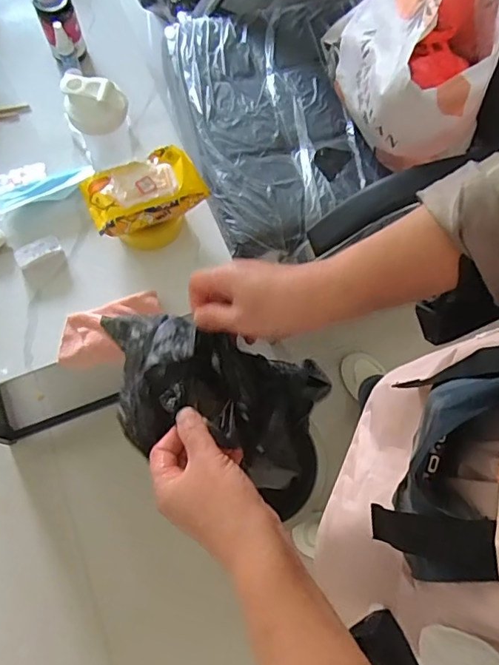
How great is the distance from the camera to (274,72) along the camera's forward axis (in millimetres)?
1036

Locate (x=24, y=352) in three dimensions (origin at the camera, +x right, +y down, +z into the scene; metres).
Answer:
(-0.366, 0.033, 0.831)

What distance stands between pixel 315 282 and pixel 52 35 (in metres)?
0.86

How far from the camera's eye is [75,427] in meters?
1.24

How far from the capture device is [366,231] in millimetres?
852

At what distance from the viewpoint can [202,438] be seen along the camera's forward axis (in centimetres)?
35.3

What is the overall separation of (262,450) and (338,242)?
0.57 meters

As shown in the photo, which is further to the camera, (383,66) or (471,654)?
(383,66)

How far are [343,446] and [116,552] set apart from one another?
0.64m

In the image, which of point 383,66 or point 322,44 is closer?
point 383,66

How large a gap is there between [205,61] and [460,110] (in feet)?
1.70

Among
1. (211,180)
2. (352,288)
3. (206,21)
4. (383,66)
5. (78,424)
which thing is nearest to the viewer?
(352,288)

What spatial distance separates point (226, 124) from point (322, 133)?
187 millimetres

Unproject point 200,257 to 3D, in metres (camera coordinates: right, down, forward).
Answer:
(-0.085, -0.129, 0.889)

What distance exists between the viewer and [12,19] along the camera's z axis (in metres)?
1.05

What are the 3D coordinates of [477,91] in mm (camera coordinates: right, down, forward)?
(343, -362, 781)

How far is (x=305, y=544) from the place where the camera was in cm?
111.7

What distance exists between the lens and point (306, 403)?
50.0 centimetres

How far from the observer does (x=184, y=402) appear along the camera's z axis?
0.38 meters

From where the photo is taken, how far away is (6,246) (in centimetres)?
87.9

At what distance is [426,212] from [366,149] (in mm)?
725

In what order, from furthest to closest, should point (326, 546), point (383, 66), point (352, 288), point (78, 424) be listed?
point (78, 424), point (383, 66), point (326, 546), point (352, 288)

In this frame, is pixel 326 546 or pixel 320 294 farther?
pixel 326 546
